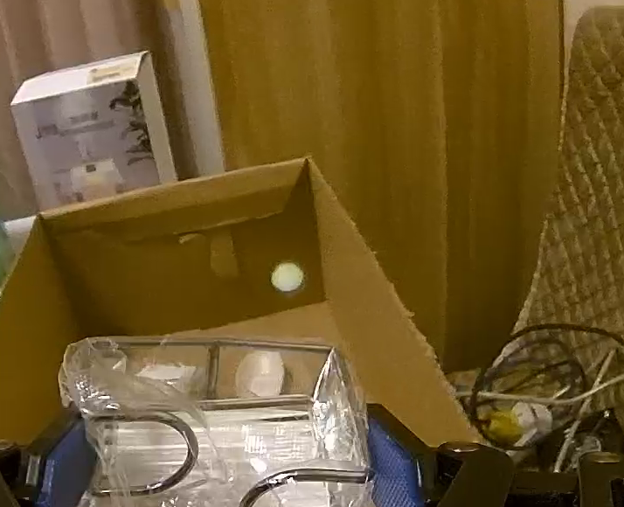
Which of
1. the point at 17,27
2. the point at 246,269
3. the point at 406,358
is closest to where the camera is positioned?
the point at 406,358

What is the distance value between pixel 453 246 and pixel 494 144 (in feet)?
0.541

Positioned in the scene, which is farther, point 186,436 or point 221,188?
point 221,188

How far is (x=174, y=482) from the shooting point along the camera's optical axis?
119 mm

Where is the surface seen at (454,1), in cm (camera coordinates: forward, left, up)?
(79.8, -19.3, 32.7)

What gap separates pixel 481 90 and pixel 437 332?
0.389 metres

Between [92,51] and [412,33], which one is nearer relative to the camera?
[412,33]

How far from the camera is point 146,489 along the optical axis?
117 millimetres

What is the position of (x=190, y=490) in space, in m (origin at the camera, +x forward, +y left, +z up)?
(0.118, 0.023, -0.046)

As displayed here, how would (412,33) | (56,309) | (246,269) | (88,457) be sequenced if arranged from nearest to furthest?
(88,457) → (56,309) → (246,269) → (412,33)

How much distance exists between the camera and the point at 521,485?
0.089 m

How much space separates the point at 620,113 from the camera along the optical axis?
69.5cm

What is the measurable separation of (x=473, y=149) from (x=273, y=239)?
1.629 ft

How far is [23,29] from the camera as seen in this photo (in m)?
1.381

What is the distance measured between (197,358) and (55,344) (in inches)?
13.12

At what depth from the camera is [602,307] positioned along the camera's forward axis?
0.766 meters

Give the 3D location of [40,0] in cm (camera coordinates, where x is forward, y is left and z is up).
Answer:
(136.3, 62.3, 60.3)

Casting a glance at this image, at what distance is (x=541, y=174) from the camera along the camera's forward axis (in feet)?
3.125

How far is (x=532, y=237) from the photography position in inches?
39.44

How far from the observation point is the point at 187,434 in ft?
0.411

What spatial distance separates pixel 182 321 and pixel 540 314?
578 millimetres

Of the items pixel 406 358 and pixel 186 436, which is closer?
pixel 186 436

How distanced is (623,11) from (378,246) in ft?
1.531
